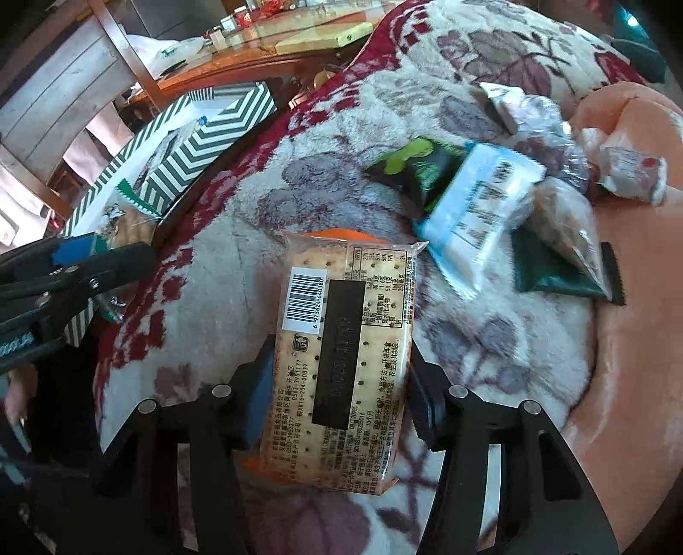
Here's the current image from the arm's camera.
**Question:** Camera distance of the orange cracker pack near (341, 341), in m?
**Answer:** 0.097

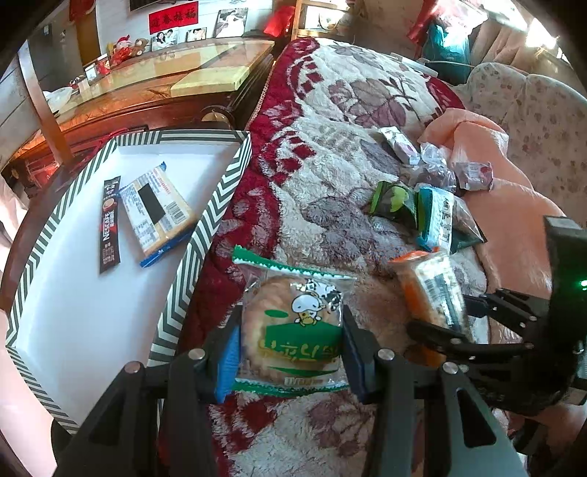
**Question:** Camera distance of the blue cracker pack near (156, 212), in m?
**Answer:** 0.175

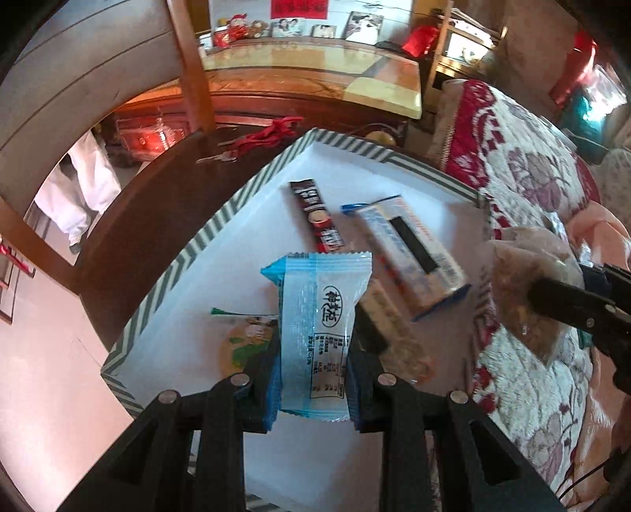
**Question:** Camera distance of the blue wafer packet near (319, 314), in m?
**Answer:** 0.097

